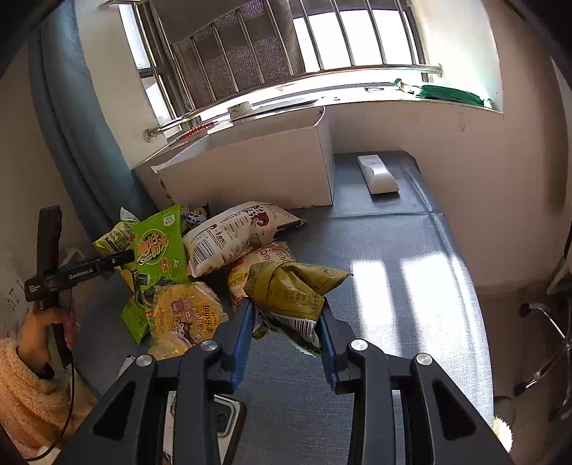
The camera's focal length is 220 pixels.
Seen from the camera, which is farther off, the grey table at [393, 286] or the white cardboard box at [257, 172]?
the white cardboard box
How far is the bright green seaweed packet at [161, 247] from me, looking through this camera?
22 centimetres
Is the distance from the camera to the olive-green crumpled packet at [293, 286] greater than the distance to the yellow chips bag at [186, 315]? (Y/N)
N
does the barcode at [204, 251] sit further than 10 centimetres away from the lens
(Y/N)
Y
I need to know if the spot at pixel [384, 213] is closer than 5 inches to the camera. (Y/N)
N
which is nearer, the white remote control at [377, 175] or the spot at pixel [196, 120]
the white remote control at [377, 175]
